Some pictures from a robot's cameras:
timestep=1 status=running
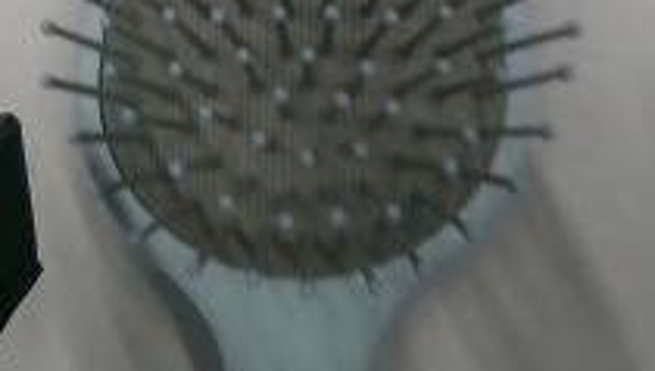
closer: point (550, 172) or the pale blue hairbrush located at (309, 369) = The pale blue hairbrush located at (309, 369).
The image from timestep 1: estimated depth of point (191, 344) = 11.5 cm.
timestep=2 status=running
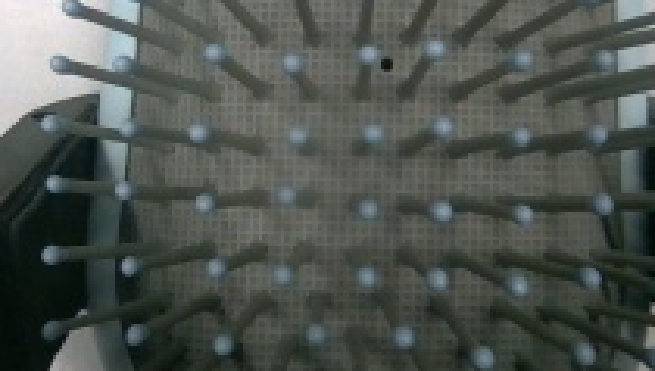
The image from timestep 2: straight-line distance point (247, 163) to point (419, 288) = 2.7 cm.
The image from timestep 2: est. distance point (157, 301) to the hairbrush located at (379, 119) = 3.6 cm.
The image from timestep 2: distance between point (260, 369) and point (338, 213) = 2.2 cm.
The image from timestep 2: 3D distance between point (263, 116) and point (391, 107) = 1.7 cm.
